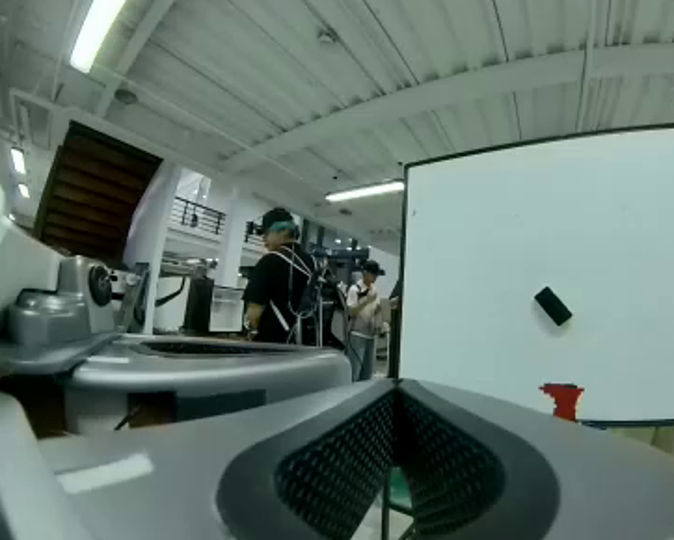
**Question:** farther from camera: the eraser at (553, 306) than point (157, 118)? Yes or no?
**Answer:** no

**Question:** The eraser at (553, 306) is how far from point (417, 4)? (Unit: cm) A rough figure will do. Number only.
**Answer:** 166

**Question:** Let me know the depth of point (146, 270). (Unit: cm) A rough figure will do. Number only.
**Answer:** 303

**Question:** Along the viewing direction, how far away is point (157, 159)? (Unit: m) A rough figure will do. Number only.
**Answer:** 3.41

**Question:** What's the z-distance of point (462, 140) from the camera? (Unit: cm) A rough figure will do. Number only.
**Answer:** 221

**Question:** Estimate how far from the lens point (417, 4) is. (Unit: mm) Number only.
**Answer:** 1126

